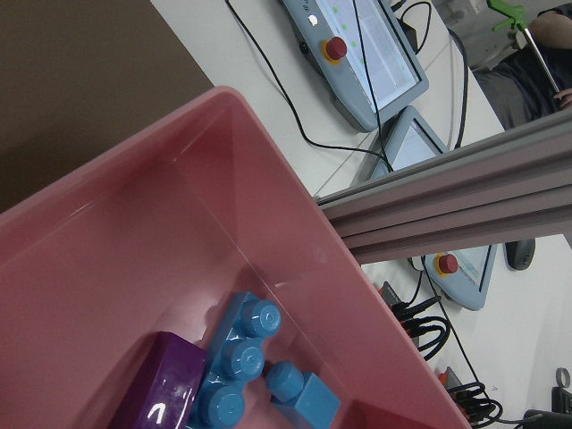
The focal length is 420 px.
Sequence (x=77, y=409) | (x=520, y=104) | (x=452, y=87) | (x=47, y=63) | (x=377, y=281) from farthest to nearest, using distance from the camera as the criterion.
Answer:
(x=520, y=104) > (x=452, y=87) > (x=377, y=281) > (x=47, y=63) > (x=77, y=409)

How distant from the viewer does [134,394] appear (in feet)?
0.85

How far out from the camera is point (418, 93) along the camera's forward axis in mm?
698

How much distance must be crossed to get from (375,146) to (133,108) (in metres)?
0.42

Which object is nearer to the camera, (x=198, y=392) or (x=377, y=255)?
(x=198, y=392)

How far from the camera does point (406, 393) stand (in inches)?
13.10

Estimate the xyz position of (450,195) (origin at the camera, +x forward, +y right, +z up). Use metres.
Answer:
(0.267, 0.105, 0.014)

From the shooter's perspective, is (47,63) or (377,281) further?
(377,281)

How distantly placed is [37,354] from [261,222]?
16.2 centimetres

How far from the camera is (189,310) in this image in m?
0.31

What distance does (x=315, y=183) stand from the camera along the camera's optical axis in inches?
22.14

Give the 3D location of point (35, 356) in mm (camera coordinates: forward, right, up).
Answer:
(245, -148, -82)

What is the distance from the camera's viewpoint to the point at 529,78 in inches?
58.60

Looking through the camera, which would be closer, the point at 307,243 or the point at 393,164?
the point at 307,243

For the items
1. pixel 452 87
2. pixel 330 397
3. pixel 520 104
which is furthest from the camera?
pixel 520 104

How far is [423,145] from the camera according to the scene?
68.3cm

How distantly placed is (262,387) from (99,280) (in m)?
0.15

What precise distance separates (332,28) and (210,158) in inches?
16.04

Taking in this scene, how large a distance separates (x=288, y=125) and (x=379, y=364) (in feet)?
1.10

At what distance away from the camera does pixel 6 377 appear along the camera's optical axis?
0.769 feet

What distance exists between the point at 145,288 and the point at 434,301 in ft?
1.20

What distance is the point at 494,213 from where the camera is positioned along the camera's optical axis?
0.830 ft

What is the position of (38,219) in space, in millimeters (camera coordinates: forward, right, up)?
(208, -124, -1)
